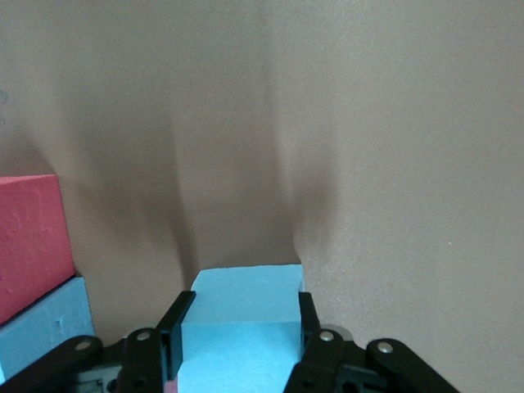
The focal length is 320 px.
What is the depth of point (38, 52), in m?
0.17
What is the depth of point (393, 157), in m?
0.17
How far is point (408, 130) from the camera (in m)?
0.16
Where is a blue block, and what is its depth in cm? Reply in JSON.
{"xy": [239, 327], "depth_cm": 12.7}
